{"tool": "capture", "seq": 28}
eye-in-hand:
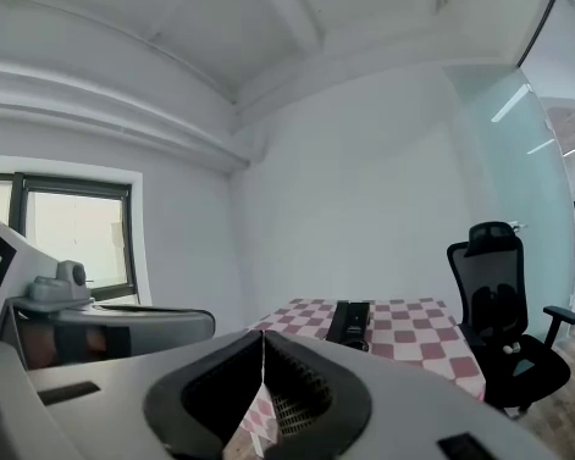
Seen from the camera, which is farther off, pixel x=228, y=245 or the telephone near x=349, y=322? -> pixel x=228, y=245
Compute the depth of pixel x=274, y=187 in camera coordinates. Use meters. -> around 1.84 m
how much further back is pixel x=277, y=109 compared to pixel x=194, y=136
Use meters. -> around 0.53 m
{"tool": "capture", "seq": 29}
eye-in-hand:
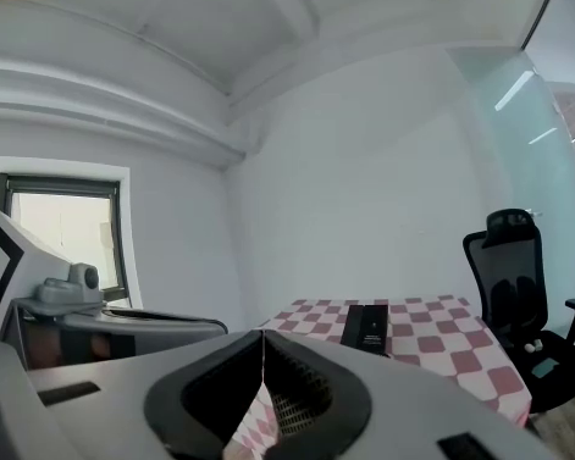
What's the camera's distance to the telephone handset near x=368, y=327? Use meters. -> around 0.46 m
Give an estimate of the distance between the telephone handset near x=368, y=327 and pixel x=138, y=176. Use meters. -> around 1.62 m
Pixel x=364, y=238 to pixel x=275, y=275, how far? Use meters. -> around 0.86 m
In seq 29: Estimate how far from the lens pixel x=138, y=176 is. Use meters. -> around 1.10 m
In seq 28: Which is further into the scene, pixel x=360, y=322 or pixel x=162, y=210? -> pixel x=162, y=210
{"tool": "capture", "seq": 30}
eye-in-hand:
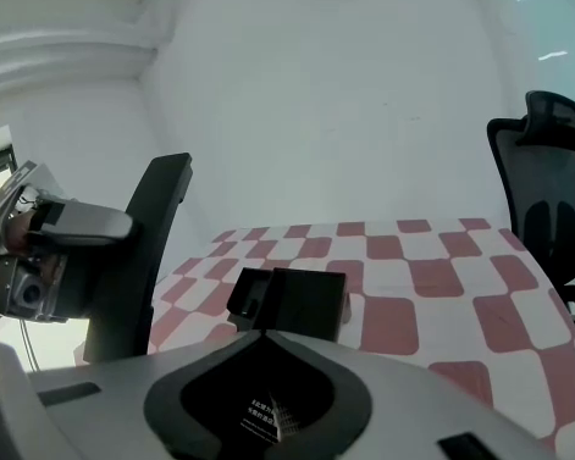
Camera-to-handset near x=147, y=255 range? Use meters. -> around 0.11 m
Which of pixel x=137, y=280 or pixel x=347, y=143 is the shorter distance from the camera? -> pixel x=137, y=280
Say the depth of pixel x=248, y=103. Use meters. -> around 0.92 m
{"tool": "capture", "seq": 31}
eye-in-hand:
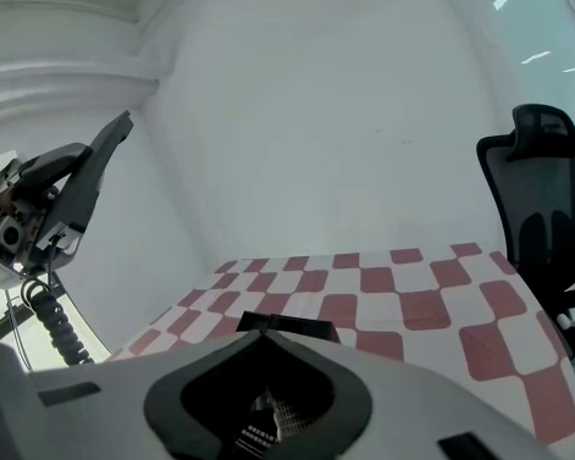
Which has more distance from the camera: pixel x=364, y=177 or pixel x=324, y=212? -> pixel x=324, y=212
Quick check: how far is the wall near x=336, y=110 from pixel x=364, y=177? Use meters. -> around 0.36 m
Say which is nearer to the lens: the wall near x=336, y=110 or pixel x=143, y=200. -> the wall near x=336, y=110
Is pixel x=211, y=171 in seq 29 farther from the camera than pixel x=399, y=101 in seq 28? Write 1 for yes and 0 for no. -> 1
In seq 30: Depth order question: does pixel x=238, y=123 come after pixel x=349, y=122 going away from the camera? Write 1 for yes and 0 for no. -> 1
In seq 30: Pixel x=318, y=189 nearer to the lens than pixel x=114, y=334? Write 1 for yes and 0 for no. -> 0
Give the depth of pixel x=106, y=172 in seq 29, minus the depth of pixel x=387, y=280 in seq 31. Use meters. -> 0.61 m
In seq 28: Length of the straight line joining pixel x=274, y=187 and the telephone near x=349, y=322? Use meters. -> around 1.51 m
